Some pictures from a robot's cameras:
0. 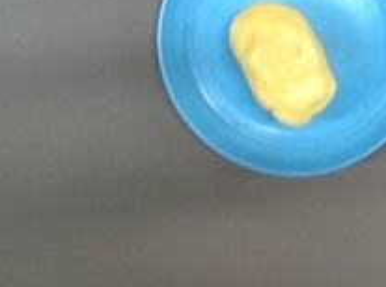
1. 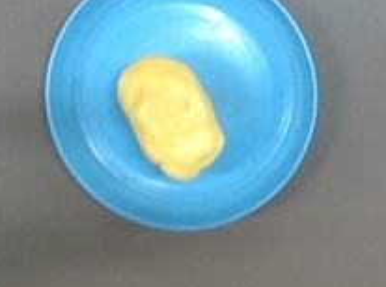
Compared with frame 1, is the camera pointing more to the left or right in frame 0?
left
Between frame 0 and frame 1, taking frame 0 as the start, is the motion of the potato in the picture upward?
no
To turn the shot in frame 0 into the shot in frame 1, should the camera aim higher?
yes
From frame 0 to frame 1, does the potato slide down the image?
yes
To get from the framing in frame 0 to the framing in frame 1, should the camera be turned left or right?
right
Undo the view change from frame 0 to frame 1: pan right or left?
left
